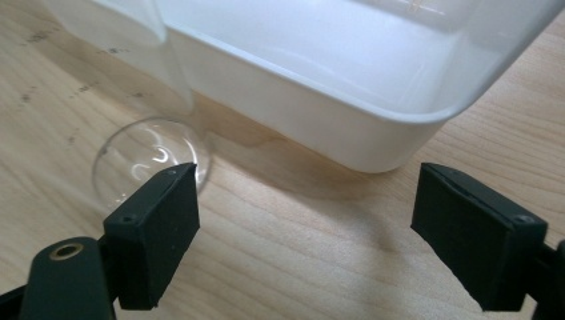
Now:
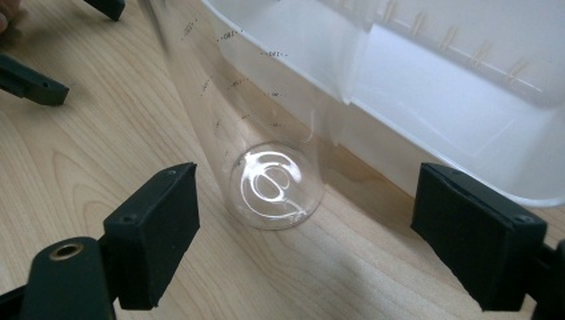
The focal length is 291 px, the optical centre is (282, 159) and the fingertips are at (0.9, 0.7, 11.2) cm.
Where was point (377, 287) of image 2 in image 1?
[287, 268]
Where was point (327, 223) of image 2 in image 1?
[217, 202]
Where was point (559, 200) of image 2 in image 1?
[459, 105]
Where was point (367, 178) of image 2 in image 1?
[264, 140]
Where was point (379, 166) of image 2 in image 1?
[278, 125]
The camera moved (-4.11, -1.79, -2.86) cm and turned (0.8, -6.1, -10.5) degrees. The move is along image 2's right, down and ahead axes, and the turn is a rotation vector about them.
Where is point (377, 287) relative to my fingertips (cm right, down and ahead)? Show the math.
In image 1: (287, 268)
Lens distortion: small
Without the rotation = (287, 268) rotated by (-0.8, 6.1, 10.5) degrees = (298, 275)
Shift in x = 298 - 377 = -79 px
Pixels from centre = 298 - 282 = 16 px
Depth = (focal length * move right - pixels from centre * move ahead) / shift = (291 * (-4.11) - 16 * (-2.86)) / (-79) = (-1196.01 - (-45.76)) / (-79) = -1150.25 / (-79) = 14.6 cm
Right of the camera = (x - centre x) * depth / focal length = (377 - 282) * 14.6 / 291 = 4.8 cm
Down from the camera = (y - centre y) * depth / focal length = (287 - 159) * 14.6 / 291 = 6.4 cm
From the fingertips = (right, down, depth) - fingertips = (4.8, 6.4, 14.6) - (0.9, 0.7, 11.2) = (3.9, 5.7, 3.4) cm
Between the fingers? no
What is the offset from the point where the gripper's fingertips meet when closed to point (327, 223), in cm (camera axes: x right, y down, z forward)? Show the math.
In image 1: (217, 202)
Lens distortion: small
Without the rotation = (217, 202) rotated by (-0.8, 6.1, 10.5) degrees = (242, 196)
Shift in x = 242 - 327 = -85 px
Pixels from centre = 242 - 282 = -40 px
Depth = (focal length * move right - pixels from centre * move ahead) / shift = (291 * (-4.11) - (-40) * (-2.86)) / (-85) = (-1196.01 - 114.4) / (-85) = -1310.41 / (-85) = 15.4 cm
Right of the camera = (x - centre x) * depth / focal length = (327 - 282) * 15.4 / 291 = 2.4 cm
Down from the camera = (y - centre y) * depth / focal length = (223 - 159) * 15.4 / 291 = 3.4 cm
From the fingertips = (right, down, depth) - fingertips = (2.4, 3.4, 15.4) - (0.9, 0.7, 11.2) = (1.5, 2.7, 4.2) cm
Between the fingers? no
